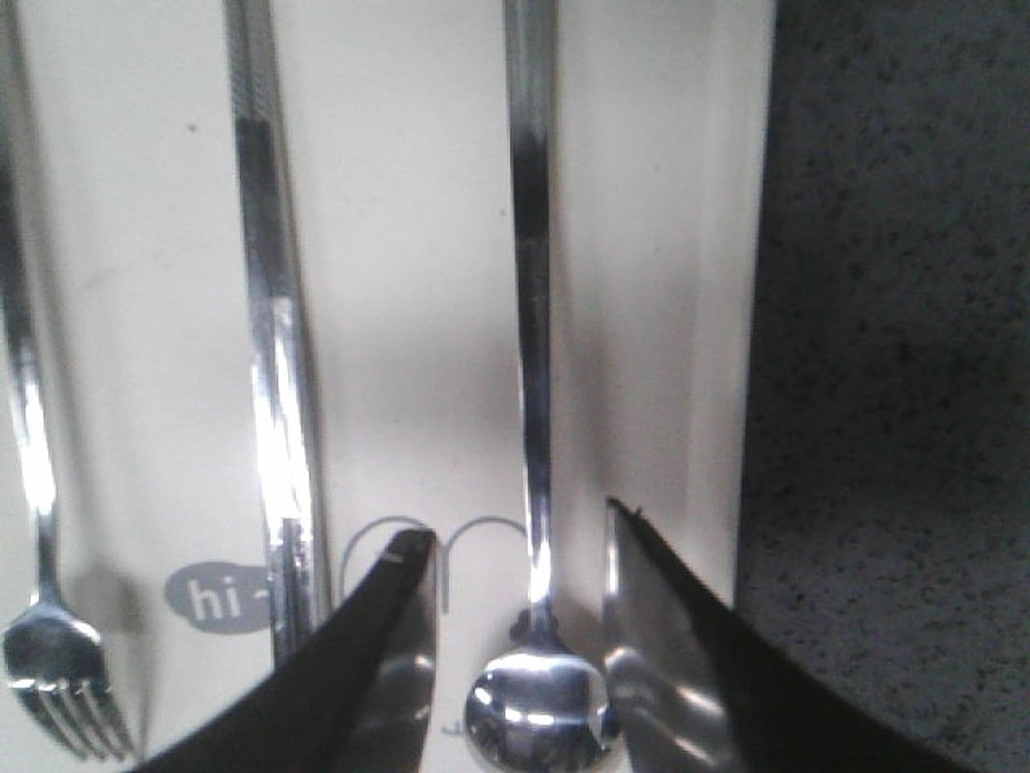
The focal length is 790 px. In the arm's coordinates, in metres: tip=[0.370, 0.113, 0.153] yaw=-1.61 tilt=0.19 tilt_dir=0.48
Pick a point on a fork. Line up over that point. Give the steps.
Fork: at (52, 648)
Where the gripper would land: (551, 465)
Error right in the picture ≈ -0.109 m
Error up in the picture ≈ -0.037 m
Picture right, in the arm's axes = (cos(yaw), sin(yaw)) = (cos(-1.61), sin(-1.61)) = (-0.039, -0.999)
Picture up, in the arm's axes = (-sin(yaw), cos(yaw)) = (0.999, -0.039)
Move = error right × picture right + error up × picture up = -0.109 × (-0.039, -0.999) + (-0.037) × (0.999, -0.039) = (-0.033, 0.110) m
Goal = tip + move = (0.370, 0.113) + (-0.033, 0.110) = (0.337, 0.223) m
Distance to move = √((-0.033)² + 0.110²) = 0.115 m
Lined up before the move (within 0.02 m)? 0.115 ≥ 0.02, so no
